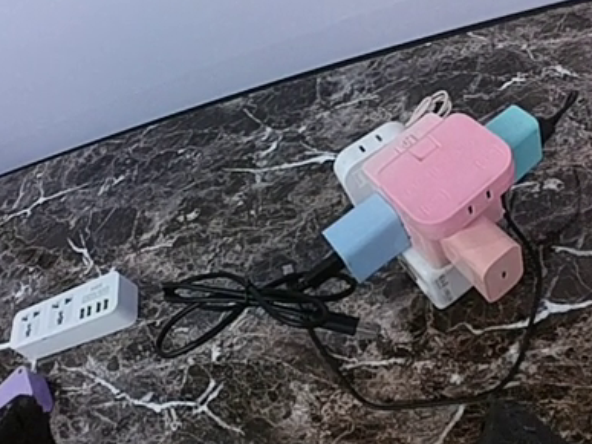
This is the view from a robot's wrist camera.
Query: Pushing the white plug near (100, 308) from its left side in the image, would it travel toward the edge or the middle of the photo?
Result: the middle
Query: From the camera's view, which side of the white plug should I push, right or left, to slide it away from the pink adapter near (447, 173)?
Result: right
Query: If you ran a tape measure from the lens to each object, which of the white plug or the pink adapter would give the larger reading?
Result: the white plug
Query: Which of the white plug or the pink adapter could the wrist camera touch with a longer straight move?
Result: the white plug
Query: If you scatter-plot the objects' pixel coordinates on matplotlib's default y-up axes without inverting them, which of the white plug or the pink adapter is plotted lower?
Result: the pink adapter
